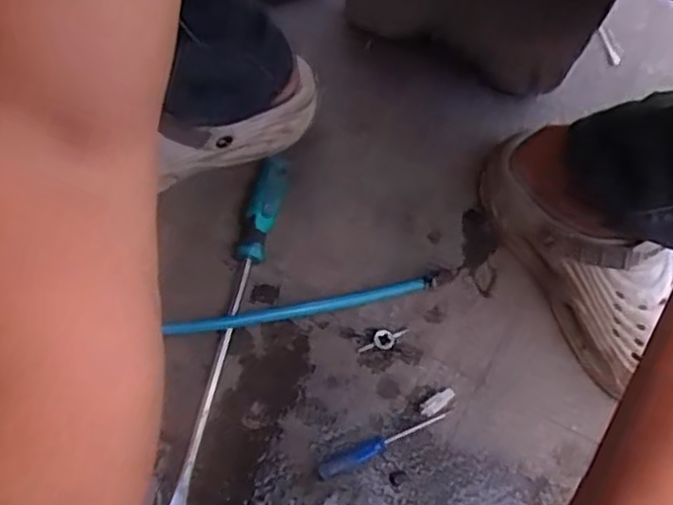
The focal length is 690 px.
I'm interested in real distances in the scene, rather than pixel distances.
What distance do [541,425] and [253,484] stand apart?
26.4cm

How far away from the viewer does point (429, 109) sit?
0.75 metres

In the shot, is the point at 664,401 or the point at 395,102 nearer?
the point at 664,401

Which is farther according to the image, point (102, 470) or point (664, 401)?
point (664, 401)

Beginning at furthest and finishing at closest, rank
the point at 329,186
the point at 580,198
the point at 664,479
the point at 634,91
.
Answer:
the point at 634,91
the point at 329,186
the point at 580,198
the point at 664,479

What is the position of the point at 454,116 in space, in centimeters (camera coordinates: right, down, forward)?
(11.7, -13.5, 74.9)

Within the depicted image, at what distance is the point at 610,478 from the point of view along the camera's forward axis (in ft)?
1.10

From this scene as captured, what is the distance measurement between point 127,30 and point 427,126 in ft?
1.74

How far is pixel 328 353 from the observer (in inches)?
24.98

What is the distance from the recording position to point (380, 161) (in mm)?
729

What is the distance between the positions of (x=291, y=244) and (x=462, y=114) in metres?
0.23

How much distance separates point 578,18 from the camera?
0.65 m

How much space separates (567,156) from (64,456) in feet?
1.61

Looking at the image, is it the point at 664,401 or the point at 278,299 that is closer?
the point at 664,401

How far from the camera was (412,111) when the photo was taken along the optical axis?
749 millimetres

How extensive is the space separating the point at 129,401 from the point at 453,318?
0.45 metres

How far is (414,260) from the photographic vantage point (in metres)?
0.69

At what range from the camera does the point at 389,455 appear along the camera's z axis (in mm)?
599

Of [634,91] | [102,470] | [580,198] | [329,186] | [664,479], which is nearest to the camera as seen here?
[102,470]

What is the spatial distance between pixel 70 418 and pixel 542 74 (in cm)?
60.2

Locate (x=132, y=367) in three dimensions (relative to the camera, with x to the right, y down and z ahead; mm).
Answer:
(-82, 46, 268)

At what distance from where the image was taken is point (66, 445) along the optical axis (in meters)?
0.24

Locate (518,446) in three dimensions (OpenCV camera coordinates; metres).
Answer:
(0.161, 0.174, 0.617)
